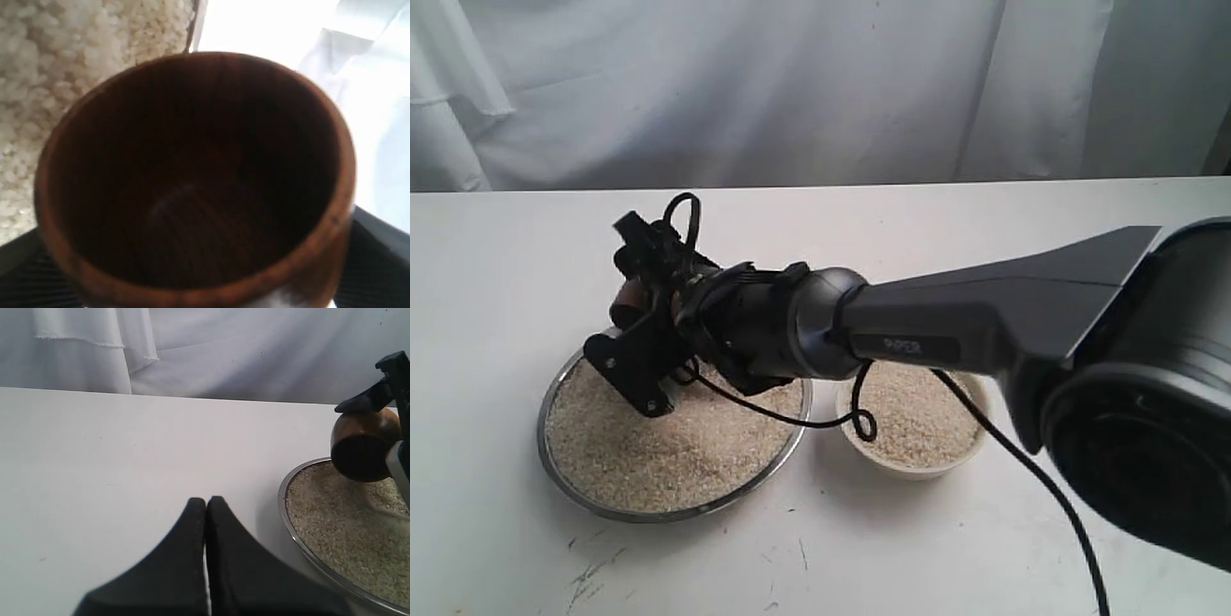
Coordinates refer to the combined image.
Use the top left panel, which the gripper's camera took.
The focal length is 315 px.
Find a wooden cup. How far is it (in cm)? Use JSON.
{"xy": [192, 179], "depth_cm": 13.1}
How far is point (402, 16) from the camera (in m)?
0.535
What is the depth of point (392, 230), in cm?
8.2
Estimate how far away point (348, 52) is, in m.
0.591
